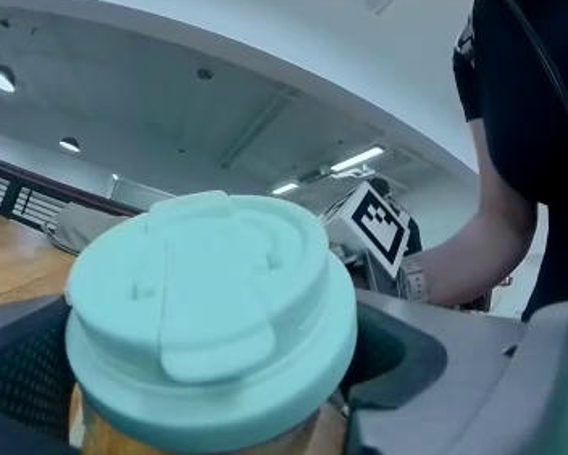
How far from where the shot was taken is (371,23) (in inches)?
71.07

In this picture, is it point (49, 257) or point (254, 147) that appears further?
point (254, 147)

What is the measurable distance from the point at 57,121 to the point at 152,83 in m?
3.287

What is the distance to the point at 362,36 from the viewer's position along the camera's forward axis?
1.746 meters

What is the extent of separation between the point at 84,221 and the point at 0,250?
0.345 meters

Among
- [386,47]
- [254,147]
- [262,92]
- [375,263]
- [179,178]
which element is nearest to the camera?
[375,263]

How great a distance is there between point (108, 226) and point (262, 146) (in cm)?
435.6

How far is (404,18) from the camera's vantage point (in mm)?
1946

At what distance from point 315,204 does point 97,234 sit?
652.7cm

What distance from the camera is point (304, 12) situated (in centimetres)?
148.6

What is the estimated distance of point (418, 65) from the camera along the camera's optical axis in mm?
2061

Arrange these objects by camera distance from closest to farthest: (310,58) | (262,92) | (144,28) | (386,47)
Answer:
1. (144,28)
2. (310,58)
3. (386,47)
4. (262,92)

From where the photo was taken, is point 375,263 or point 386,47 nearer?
point 375,263

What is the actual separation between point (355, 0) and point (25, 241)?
291.7cm

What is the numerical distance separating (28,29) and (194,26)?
141.14 inches

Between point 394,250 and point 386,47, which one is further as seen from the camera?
point 386,47

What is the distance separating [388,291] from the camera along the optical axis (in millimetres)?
189

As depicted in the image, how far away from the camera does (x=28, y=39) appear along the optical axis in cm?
164.8

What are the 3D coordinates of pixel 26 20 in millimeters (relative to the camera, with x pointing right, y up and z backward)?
(-3482, 2861, -1332)

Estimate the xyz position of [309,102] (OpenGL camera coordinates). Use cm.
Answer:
(45.2, 183.4, -341.3)

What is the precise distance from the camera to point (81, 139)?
163.40 inches

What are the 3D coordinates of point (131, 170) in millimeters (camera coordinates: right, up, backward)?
(-3629, 1296, -4954)

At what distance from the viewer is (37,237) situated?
0.579 meters
